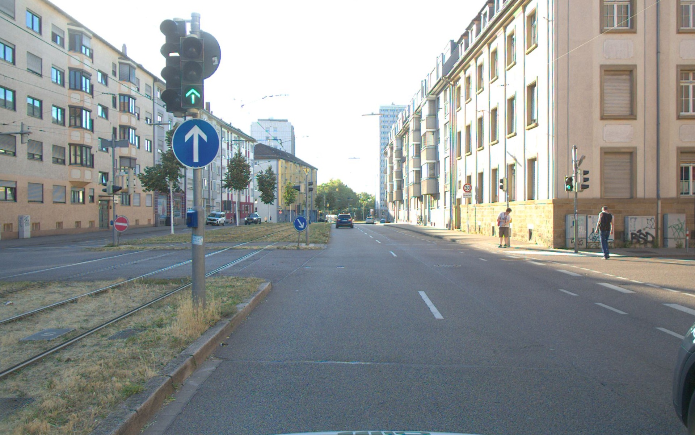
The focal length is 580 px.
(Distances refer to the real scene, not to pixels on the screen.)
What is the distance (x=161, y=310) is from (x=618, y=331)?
638 centimetres

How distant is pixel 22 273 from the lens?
1442 centimetres

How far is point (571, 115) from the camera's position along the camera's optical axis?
990 inches

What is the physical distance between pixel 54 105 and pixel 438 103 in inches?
1207

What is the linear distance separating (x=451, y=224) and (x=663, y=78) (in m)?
22.7

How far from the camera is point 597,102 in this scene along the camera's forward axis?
82.6 feet

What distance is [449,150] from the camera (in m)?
46.7

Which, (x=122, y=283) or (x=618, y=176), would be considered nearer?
(x=122, y=283)

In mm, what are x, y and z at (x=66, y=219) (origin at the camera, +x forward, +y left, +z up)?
(43903, 21537, -390)

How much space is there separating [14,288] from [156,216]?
54886 millimetres

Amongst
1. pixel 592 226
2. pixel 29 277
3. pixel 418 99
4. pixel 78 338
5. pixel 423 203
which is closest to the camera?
pixel 78 338

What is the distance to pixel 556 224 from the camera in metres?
25.1

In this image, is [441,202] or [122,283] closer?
[122,283]

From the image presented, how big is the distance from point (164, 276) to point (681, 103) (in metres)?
22.8

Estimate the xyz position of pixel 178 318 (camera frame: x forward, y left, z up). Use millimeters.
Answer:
(7471, 2234, -1270)

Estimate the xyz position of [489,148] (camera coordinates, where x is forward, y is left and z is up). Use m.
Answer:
(35.57, -8.30, 3.79)

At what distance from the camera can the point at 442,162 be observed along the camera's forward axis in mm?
50221

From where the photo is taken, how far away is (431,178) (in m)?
53.8

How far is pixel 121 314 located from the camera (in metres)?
8.54

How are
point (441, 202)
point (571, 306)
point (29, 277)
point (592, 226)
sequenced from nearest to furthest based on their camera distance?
point (571, 306), point (29, 277), point (592, 226), point (441, 202)

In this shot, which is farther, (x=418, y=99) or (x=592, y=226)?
(x=418, y=99)

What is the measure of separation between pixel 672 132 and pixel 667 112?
0.83 metres

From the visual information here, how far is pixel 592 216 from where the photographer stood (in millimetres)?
24729
